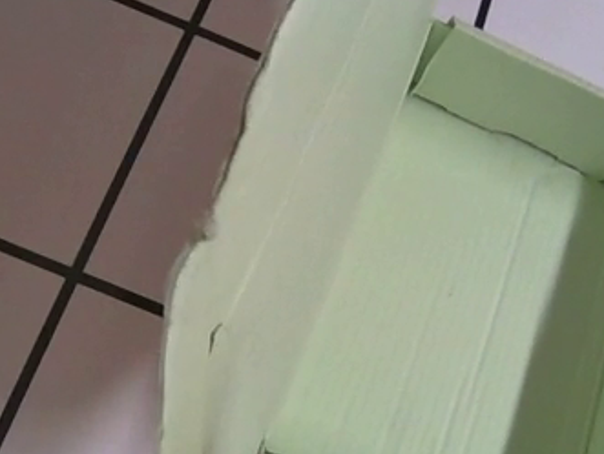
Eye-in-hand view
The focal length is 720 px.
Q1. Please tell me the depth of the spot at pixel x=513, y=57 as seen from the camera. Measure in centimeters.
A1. 23.7 centimeters

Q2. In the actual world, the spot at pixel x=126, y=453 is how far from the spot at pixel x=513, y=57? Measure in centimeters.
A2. 17.2 centimeters

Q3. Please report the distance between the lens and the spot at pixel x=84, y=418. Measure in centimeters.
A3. 20.9 centimeters

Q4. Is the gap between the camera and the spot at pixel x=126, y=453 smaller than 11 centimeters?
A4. no

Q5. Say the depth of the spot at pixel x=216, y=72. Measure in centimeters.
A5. 25.6 centimeters

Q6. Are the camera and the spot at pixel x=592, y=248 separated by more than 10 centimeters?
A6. yes

